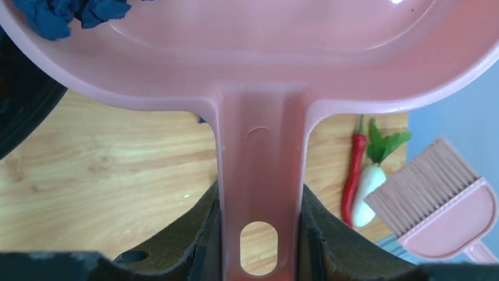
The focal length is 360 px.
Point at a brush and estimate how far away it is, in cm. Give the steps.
Pixel: (434, 201)
Opposite edges: (407, 249), (489, 182)
Apparent span = sqrt((489 - 407)**2 + (249 - 182)**2) = 106 px
Real span ~ 11.7 cm
Depth = focal length * real span / apparent span = 360 * 11.7 / 106 = 39.7 cm
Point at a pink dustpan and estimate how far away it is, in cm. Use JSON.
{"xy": [292, 33], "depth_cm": 11.2}
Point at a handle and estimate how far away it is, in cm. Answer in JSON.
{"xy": [260, 124], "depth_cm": 10.0}
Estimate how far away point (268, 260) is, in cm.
61.7
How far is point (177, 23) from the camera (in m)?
0.112
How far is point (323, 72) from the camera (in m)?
0.108
